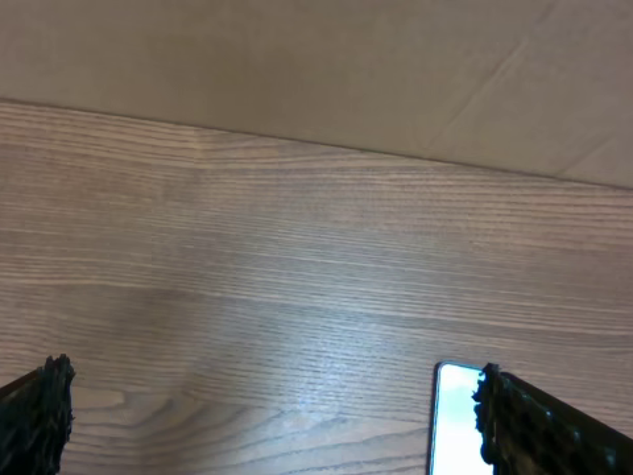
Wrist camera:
fingertips to the phone under 43 cm?

Yes.

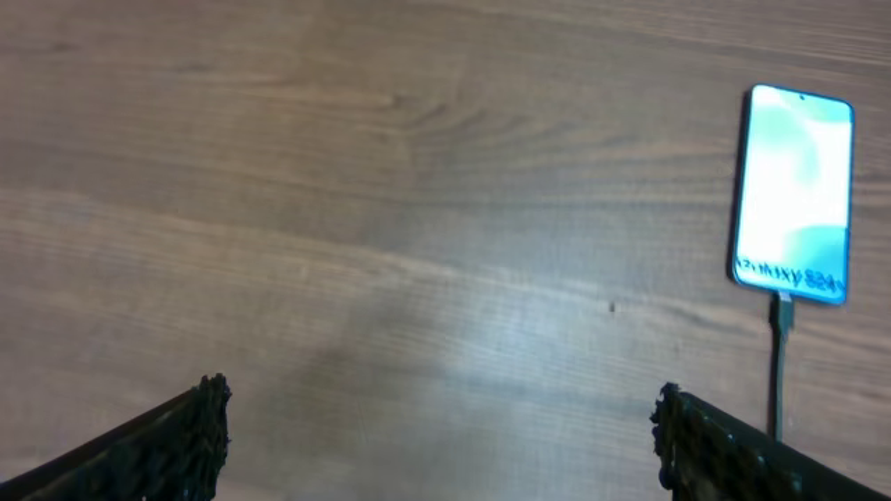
fingertips to the phone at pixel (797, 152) under 62 cm?

Yes.

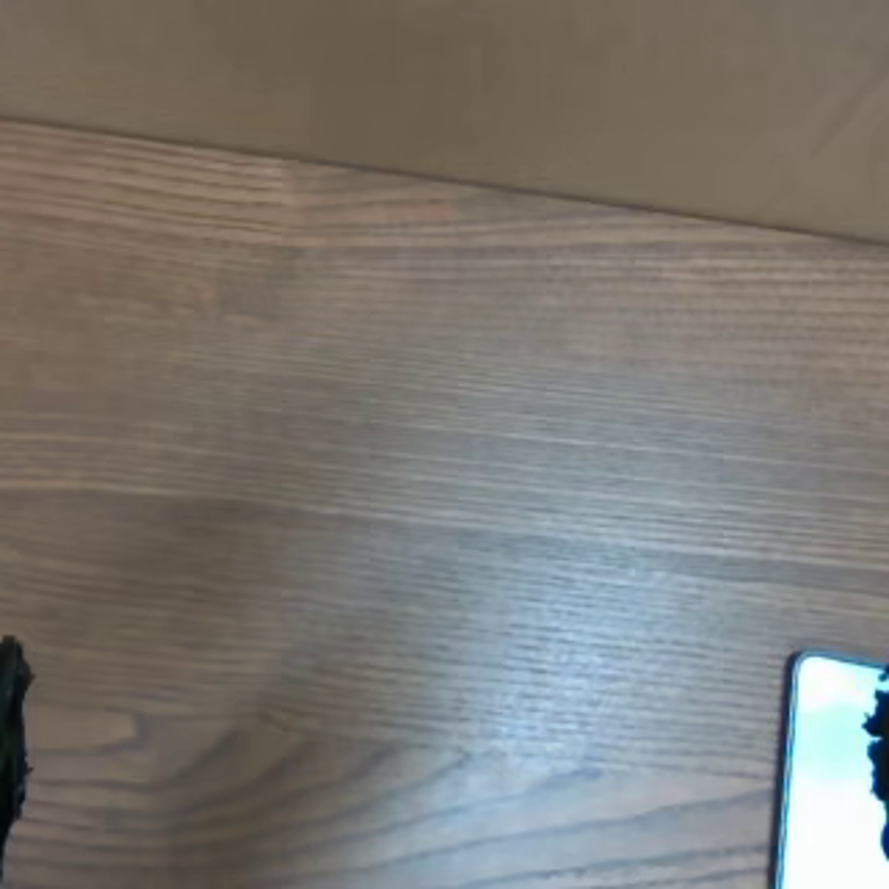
fingertips to the phone under 40 cm?

Yes.

